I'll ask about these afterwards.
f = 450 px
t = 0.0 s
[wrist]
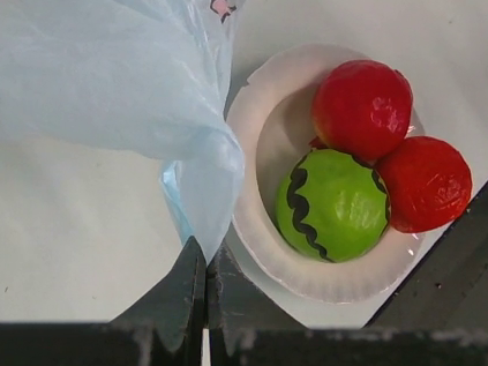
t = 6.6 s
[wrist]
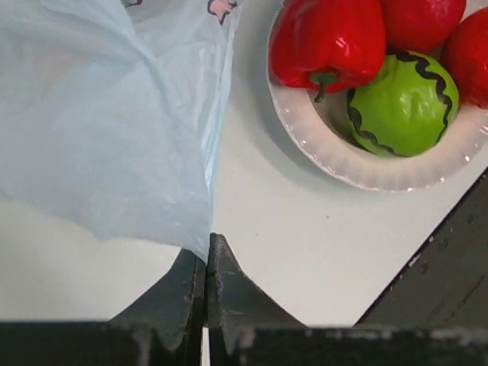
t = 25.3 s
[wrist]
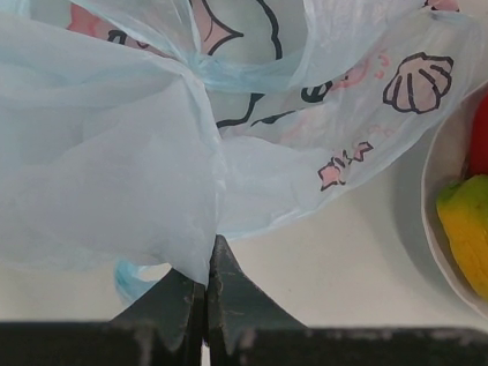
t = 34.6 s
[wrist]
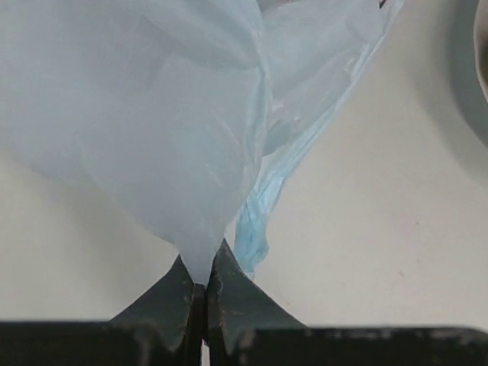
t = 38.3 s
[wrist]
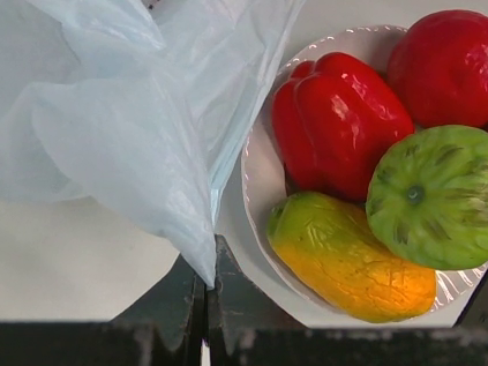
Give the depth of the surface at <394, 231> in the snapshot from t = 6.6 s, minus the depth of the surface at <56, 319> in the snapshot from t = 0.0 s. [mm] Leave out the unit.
125

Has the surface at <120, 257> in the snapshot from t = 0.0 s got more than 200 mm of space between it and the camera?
Yes.

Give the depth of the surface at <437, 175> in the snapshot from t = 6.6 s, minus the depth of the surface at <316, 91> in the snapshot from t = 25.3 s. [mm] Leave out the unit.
73

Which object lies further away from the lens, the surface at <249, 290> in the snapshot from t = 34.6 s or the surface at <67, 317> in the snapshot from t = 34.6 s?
surface at <67, 317> in the snapshot from t = 34.6 s

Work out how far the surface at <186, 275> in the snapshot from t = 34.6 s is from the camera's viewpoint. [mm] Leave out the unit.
106

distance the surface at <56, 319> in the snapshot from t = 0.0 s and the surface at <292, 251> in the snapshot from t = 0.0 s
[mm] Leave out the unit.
174

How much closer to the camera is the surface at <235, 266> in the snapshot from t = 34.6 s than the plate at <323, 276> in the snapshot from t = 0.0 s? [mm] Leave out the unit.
235

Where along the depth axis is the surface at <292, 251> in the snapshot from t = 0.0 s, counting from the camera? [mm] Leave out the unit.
341

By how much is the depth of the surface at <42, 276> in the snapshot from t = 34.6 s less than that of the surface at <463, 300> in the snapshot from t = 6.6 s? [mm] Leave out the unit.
57

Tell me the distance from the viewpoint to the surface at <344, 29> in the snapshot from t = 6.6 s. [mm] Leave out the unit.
312

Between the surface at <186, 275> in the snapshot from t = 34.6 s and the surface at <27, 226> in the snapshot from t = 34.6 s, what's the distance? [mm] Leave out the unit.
310

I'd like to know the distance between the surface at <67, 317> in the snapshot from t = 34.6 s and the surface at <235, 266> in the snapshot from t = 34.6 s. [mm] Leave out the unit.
300

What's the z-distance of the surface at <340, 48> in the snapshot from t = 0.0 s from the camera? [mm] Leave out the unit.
383

